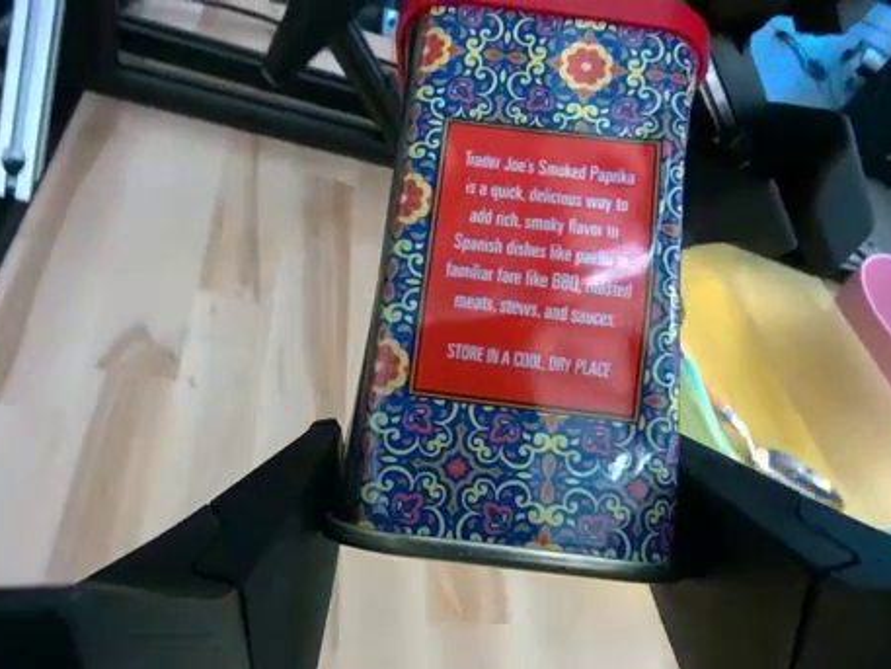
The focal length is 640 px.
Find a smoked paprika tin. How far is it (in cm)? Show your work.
Position in the image: (529, 293)
Edge pixels: (381, 269), (679, 291)
Apparent size = √((679 − 381)² + (291 − 269)²) = 299 px
Actual size ≈ 3.8 cm
Depth = focal length × actual size / apparent size = 640 × 3.8 / 299 = 8.1 cm
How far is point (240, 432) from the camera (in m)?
0.33
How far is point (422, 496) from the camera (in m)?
0.08
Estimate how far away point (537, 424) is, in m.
0.08
